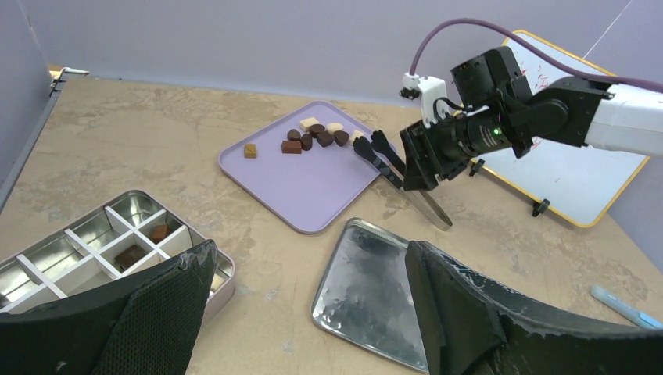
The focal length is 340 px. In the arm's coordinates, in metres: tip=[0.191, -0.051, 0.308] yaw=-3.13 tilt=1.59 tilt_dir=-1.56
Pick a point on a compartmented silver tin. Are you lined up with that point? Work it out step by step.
Compartmented silver tin: at (67, 265)
Going straight down, the gripper lands: below the picture
Error right in the picture ≈ -0.241 m
Error up in the picture ≈ 0.116 m
Picture right, in the arm's axes = (cos(yaw), sin(yaw)) = (cos(-3.13), sin(-3.13)) = (-1.000, -0.012)
Picture up, in the arm's axes = (-sin(yaw), cos(yaw)) = (0.012, -1.000)
Move = error right × picture right + error up × picture up = -0.241 × (-1.000, -0.012) + 0.116 × (0.012, -1.000) = (0.242, -0.113) m
Goal = tip + move = (0.191, -0.051) + (0.242, -0.113) = (0.433, -0.164) m
Length of the move = √(0.242² + (-0.113)²) = 0.267 m
Lined up (within 0.02 m)? 0.267 ≥ 0.02, so no
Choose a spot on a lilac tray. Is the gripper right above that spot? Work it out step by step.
Lilac tray: at (305, 185)
Going straight down, the gripper lands: below the picture
Error right in the picture ≈ 0.025 m
Error up in the picture ≈ 0.319 m
Picture right, in the arm's axes = (cos(yaw), sin(yaw)) = (cos(-3.13), sin(-3.13)) = (-1.000, -0.012)
Picture up, in the arm's axes = (-sin(yaw), cos(yaw)) = (0.012, -1.000)
Move = error right × picture right + error up × picture up = 0.025 × (-1.000, -0.012) + 0.319 × (0.012, -1.000) = (-0.021, -0.319) m
Goal = tip + move = (0.191, -0.051) + (-0.021, -0.319) = (0.170, -0.370) m
Length of the move = √((-0.021)² + (-0.319)²) = 0.320 m
Lined up (within 0.02 m)? 0.320 ≥ 0.02, so no
